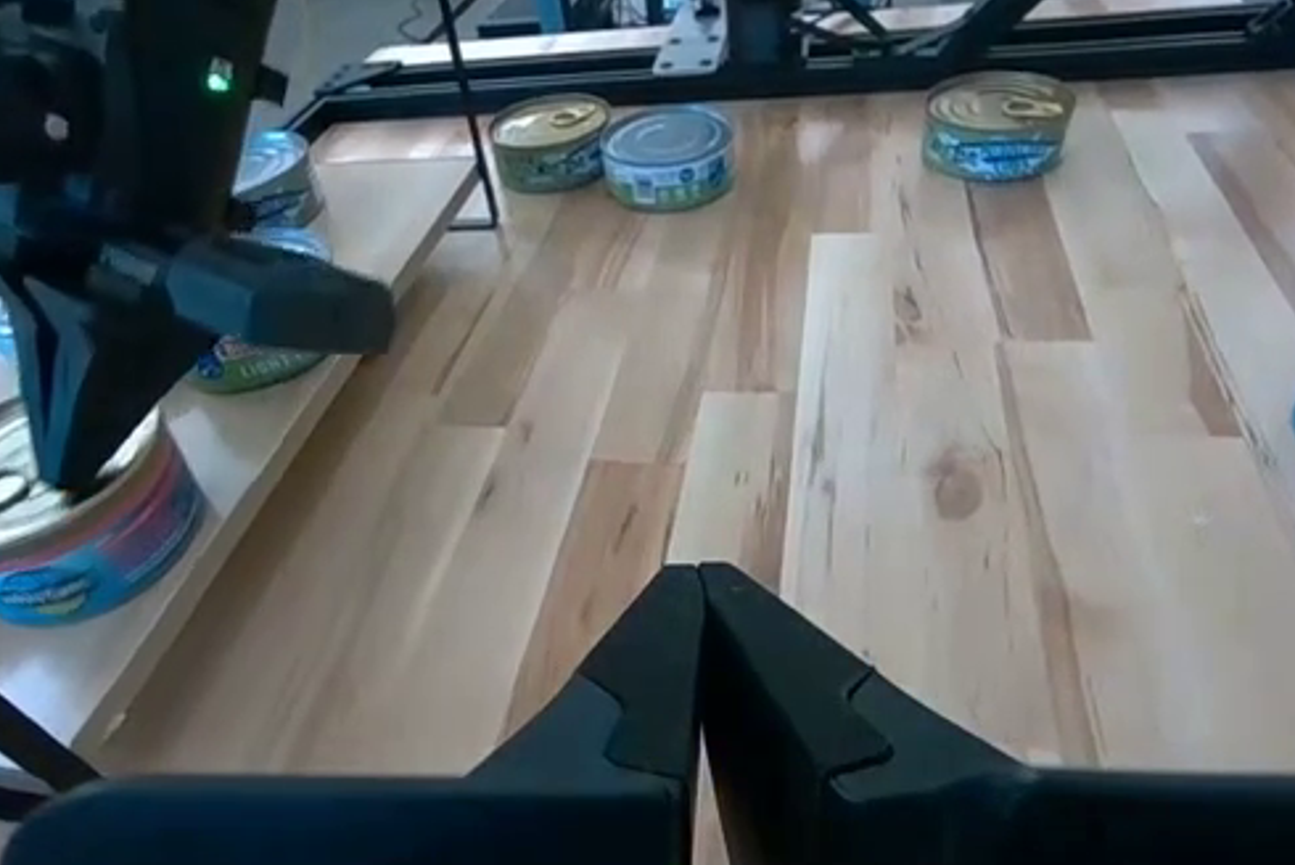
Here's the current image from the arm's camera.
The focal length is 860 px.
Operator: Which is the closer of the two, the short round silver-lidded tuna tin located at (664,144) or the silver-lidded can located at (278,189)?
Robot: the silver-lidded can
Operator: I'm curious how wide the short round silver-lidded tuna tin located at (664,144) is. No need to be exact.
Robot: ~0.08 m
